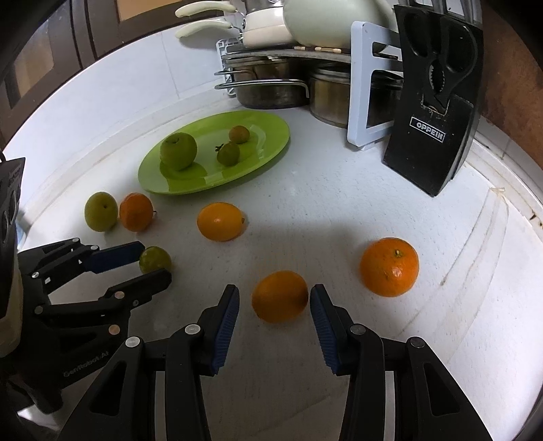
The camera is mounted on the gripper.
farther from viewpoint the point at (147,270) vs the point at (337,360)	the point at (147,270)
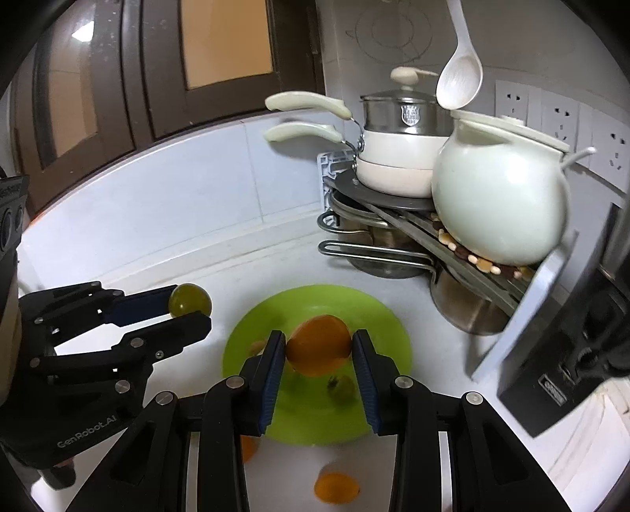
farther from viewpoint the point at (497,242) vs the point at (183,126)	the point at (183,126)
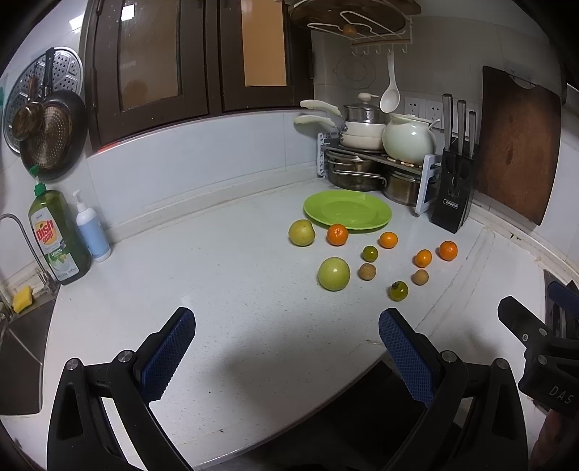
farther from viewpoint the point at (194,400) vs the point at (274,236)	the point at (274,236)
